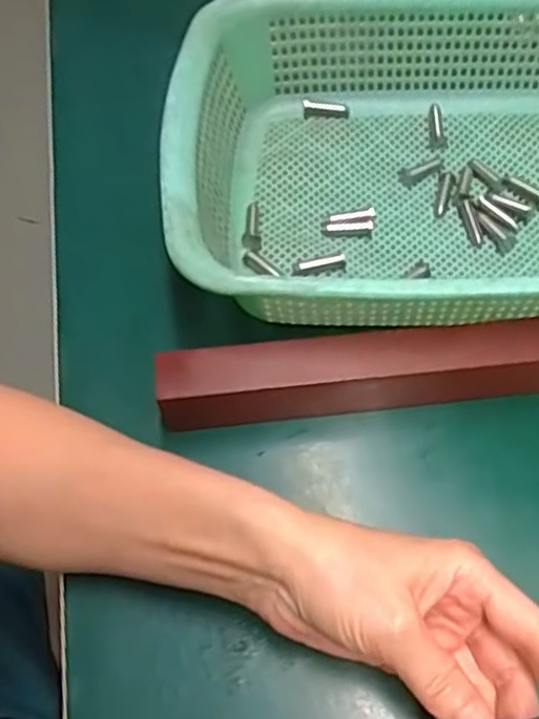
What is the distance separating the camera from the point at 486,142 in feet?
1.469

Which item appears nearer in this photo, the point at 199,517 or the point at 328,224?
the point at 199,517

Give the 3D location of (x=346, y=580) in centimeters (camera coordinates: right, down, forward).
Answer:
(2.9, 8.1, 25.6)

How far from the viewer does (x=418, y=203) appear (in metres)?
0.432

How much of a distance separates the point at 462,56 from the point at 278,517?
0.325 m

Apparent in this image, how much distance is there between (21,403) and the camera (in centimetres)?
33.6

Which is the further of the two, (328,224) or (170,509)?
(328,224)

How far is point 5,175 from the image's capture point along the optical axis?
5.218 feet

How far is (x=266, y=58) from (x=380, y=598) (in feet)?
1.104

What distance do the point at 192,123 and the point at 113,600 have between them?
0.795 ft

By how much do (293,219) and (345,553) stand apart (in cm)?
23.0

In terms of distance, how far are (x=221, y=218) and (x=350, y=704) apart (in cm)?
25.5

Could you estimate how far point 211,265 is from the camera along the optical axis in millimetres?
329

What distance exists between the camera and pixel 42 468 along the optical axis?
0.309 m

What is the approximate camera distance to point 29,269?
1707 millimetres

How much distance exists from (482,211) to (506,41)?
11.0 cm

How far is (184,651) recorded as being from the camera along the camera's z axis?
1.037ft

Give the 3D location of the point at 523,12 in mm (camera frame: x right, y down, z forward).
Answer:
(157, -213, 412)

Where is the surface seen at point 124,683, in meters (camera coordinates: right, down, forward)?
(-0.059, 0.138, 0.310)

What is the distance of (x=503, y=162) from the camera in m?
0.440

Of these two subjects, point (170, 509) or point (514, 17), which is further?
point (514, 17)
